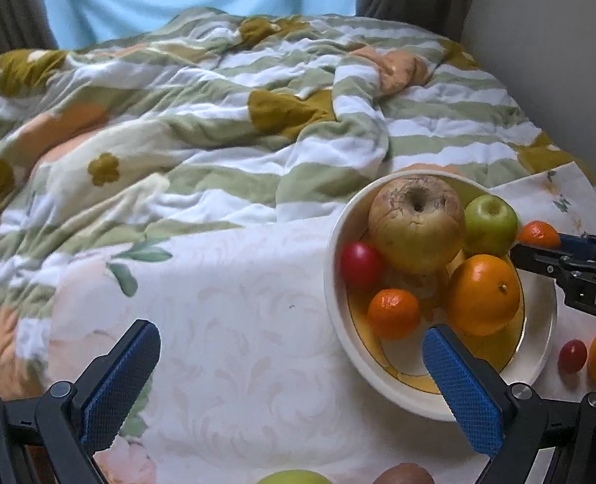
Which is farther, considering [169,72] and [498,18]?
[498,18]

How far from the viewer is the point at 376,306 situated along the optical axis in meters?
0.191

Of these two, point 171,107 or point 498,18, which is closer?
point 171,107

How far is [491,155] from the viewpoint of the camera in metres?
0.511

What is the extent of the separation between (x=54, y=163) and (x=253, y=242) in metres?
0.532

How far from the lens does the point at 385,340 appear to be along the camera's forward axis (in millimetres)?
206

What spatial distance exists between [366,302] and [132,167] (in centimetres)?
48.6

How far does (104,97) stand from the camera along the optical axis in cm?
55.0

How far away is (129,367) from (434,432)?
7.93 inches

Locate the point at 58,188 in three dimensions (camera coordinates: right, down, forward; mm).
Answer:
(-449, -97, 455)

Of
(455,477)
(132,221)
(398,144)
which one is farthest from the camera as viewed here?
(398,144)

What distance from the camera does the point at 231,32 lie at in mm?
762

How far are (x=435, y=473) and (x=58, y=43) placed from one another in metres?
1.576

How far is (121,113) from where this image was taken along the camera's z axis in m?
0.591

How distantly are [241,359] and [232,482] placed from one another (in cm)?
9.1

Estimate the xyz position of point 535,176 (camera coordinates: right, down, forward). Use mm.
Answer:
(308, -82, 312)

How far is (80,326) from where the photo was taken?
0.667 feet

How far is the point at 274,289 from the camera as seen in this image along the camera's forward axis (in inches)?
9.06

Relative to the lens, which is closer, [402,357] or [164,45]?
[402,357]

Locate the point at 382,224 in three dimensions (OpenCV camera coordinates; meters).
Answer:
(0.055, -0.012, 0.199)

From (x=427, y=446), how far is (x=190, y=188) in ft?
1.610

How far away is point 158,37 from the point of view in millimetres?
758

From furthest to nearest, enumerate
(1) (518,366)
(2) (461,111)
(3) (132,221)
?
(2) (461,111), (3) (132,221), (1) (518,366)
